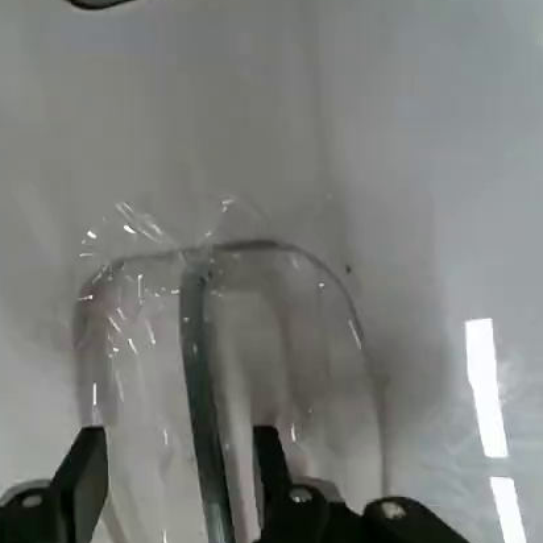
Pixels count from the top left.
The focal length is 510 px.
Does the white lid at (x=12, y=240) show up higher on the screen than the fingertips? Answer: Yes
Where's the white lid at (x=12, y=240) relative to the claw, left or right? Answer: Left
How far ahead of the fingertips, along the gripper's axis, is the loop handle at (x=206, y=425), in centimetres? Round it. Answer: 2 cm
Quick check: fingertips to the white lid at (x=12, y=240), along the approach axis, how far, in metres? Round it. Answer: 0.05 m
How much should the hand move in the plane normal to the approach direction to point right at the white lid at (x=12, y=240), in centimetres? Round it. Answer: Left 7 cm and up 6 cm
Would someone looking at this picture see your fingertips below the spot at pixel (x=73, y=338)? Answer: Yes
